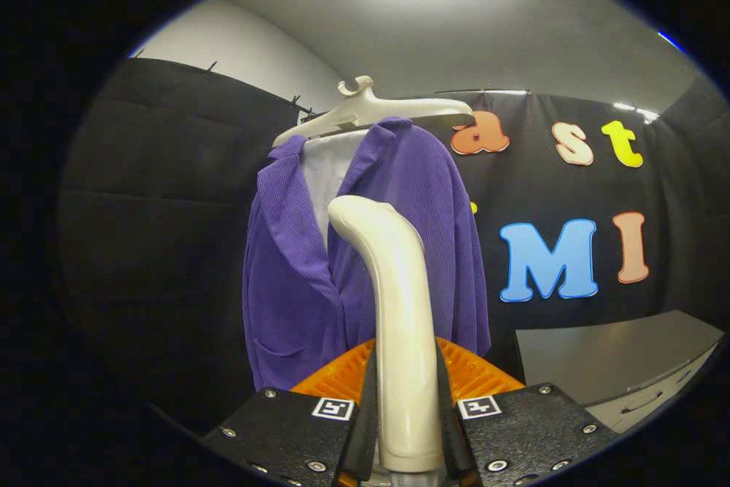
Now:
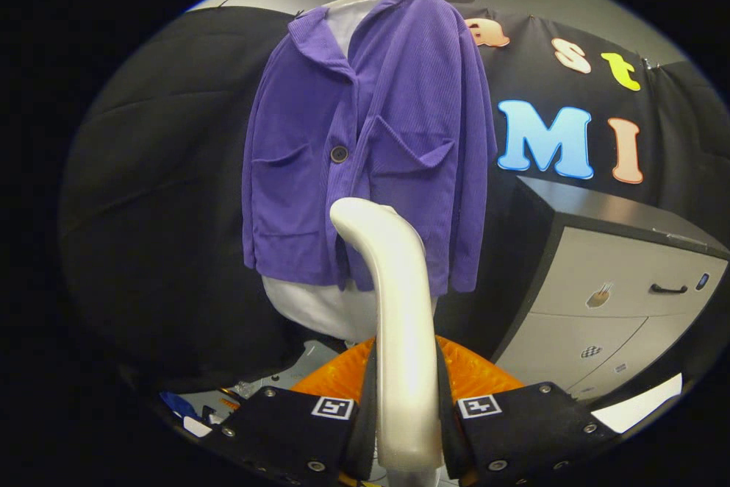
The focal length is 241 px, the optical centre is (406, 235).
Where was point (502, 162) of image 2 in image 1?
[504, 296]
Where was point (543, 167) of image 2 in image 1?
[546, 294]
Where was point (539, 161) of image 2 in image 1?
[542, 289]
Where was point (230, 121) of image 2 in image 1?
[231, 242]
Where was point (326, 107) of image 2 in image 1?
[314, 316]
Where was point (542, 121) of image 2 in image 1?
[545, 244]
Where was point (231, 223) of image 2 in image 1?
[235, 341]
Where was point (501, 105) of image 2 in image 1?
[502, 232]
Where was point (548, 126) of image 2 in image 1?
[551, 248]
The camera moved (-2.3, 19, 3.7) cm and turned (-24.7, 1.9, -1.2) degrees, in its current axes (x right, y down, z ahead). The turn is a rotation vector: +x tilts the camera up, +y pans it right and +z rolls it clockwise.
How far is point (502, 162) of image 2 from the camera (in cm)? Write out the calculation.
Match in image 1: (504, 296)
Lens distortion: too large to triangulate
Depth by eye ≈ 75.0 cm
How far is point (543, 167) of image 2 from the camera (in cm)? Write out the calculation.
Match in image 1: (546, 294)
Lens distortion: too large to triangulate
Depth by eye ≈ 70.6 cm
